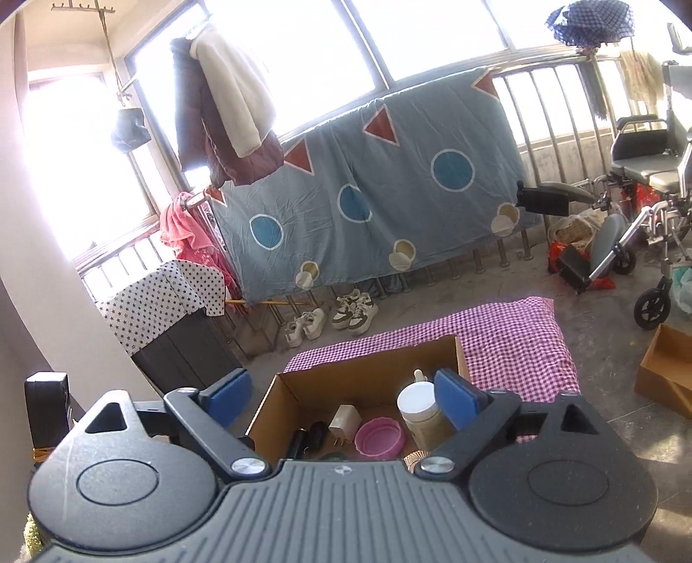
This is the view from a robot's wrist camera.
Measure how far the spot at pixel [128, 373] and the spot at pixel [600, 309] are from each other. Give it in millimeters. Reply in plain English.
Around 1721 mm, point to point.
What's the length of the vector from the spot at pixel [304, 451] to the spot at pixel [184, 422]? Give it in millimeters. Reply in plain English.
Looks like 451 mm.
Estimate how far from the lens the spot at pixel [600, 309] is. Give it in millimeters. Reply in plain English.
956 mm or so.
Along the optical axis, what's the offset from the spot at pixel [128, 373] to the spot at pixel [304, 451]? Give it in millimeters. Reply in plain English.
Just about -432 mm.
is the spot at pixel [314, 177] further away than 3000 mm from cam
No.
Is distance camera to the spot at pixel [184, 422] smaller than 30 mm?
No.
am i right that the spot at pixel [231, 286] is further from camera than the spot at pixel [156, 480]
Yes.
